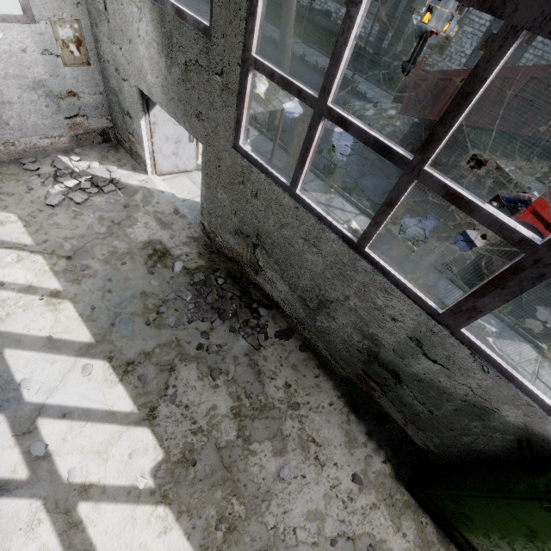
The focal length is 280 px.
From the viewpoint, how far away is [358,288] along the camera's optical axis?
392cm

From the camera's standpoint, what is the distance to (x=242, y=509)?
152 inches

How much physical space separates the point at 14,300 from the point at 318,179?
8.57 m

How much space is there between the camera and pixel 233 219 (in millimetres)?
5434

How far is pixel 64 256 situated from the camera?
5516 millimetres

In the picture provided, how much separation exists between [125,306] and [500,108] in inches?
422

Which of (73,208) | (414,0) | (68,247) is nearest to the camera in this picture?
(68,247)

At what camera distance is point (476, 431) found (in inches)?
141

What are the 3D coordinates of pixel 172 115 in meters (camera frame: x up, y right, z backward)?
(3.09, -1.99, -5.33)

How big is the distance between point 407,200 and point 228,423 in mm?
9559

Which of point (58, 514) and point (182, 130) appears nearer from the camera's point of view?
point (58, 514)

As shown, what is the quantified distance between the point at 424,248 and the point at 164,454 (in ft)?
28.1

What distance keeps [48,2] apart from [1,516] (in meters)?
8.63

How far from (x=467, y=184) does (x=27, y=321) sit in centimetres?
1151

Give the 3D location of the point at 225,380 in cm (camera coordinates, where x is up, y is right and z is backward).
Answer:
(-183, -87, -483)

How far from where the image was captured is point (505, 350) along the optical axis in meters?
6.90

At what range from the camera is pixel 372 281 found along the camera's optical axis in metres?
3.68

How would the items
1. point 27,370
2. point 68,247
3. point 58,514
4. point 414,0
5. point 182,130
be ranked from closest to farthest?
point 58,514, point 27,370, point 68,247, point 182,130, point 414,0

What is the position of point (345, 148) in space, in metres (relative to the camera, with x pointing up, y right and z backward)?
(5.30, 2.93, -11.51)

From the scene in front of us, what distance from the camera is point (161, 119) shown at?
658 cm

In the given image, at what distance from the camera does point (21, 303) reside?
4.80m

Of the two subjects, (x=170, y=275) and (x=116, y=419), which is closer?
(x=116, y=419)

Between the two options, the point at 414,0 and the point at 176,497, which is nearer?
the point at 176,497
